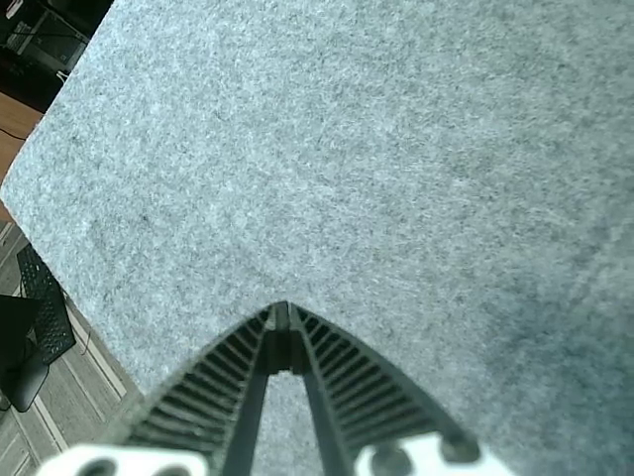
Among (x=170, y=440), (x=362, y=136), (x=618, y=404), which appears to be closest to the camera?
(x=170, y=440)

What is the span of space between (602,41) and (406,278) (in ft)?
0.441

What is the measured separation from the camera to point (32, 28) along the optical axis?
4.392 ft

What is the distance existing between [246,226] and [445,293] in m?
0.115

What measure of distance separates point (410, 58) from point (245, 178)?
0.111m

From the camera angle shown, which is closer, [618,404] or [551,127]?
[618,404]

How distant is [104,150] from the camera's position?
321 millimetres

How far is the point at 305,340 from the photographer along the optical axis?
0.371 feet

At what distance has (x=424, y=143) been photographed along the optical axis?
0.722 ft

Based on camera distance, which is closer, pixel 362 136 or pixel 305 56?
pixel 362 136

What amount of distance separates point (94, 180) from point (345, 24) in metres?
0.201

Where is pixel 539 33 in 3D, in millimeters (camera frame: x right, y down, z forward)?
(104, -95, 208)

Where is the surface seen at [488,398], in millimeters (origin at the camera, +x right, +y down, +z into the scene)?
(71, 65, 184)

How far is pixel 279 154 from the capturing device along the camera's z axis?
255mm

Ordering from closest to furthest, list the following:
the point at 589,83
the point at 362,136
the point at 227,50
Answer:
1. the point at 589,83
2. the point at 362,136
3. the point at 227,50

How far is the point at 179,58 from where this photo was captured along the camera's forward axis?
309 mm

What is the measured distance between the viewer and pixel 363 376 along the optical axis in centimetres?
9.8

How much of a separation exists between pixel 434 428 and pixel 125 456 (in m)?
0.053

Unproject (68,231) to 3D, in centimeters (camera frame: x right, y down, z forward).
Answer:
(-17.4, -0.5, 31.7)

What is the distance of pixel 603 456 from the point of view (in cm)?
16.3

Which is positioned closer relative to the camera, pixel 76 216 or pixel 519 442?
pixel 519 442

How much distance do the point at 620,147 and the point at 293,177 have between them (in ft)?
0.497

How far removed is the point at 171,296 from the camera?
264 millimetres
